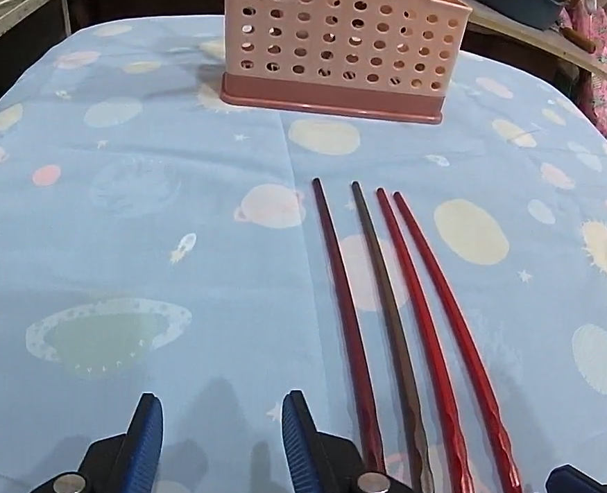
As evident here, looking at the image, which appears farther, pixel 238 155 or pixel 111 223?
pixel 238 155

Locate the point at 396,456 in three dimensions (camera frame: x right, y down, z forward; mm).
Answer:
(40, 81, 153)

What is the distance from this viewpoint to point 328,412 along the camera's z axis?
16.2cm

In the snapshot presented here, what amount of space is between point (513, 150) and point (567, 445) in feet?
0.82

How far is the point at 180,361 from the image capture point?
165 millimetres

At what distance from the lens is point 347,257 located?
21.9cm

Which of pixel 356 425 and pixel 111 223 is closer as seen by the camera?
pixel 356 425

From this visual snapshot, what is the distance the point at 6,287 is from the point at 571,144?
0.50m

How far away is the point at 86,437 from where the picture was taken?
0.444 ft

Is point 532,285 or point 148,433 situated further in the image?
point 532,285

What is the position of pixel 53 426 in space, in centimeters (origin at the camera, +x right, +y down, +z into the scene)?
(-9.6, 7.0, 13.5)

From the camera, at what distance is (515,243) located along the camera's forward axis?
0.25 m

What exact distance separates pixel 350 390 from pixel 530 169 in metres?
0.26

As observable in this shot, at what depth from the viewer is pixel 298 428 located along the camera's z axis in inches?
3.91

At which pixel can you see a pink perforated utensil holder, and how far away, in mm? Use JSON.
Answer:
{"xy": [340, 23], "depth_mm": 272}

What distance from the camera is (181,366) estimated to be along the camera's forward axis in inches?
6.48

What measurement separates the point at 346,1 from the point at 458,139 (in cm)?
13.9

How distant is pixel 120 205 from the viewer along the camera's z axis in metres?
0.22
